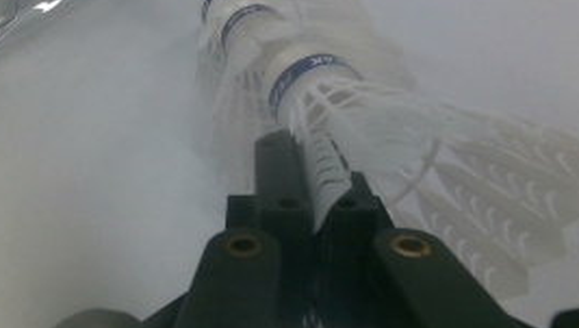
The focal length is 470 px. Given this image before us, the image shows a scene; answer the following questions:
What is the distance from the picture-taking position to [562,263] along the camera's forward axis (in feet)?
0.419

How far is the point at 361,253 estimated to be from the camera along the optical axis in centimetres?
7.8

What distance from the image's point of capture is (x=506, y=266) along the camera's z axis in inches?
4.81

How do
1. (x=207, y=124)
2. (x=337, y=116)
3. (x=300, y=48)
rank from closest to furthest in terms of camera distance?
(x=337, y=116) → (x=300, y=48) → (x=207, y=124)

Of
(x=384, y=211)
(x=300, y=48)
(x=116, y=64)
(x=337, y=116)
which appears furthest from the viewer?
(x=116, y=64)

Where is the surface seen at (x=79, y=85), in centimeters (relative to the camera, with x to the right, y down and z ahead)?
(-9.3, -3.4, 20.0)

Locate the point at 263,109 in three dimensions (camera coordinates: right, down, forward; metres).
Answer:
(-0.009, -0.017, 0.149)

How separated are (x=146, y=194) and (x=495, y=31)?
15.4 centimetres

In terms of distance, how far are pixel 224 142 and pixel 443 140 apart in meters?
0.077

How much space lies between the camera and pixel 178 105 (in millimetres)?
188

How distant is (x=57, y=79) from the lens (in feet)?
0.669

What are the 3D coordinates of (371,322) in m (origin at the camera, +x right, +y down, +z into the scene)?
(0.013, 0.025, 0.076)

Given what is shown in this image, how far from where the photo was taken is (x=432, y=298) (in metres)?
0.061

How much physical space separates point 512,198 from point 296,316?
0.239 feet

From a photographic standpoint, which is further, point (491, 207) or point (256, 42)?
point (256, 42)

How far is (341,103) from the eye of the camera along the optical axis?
0.395 ft

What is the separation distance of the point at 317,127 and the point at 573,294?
8.7 cm

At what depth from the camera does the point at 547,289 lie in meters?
0.124

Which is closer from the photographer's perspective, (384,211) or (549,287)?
(384,211)

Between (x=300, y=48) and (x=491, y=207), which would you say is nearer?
(x=491, y=207)

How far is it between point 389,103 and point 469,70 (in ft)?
0.251

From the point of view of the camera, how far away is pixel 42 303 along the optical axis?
0.145 metres

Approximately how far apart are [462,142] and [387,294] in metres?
0.070
